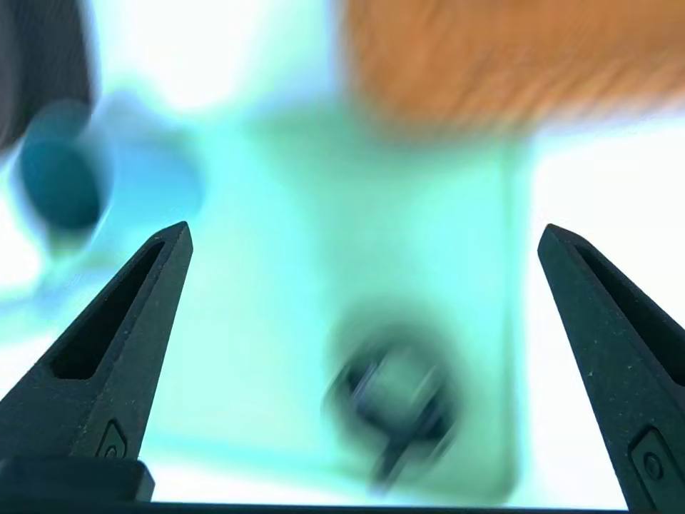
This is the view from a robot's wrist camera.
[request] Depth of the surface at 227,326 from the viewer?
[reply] About 0.352 meters.
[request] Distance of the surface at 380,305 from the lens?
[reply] I'd estimate 0.317 meters.
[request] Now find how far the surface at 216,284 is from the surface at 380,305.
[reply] roughly 0.128 meters
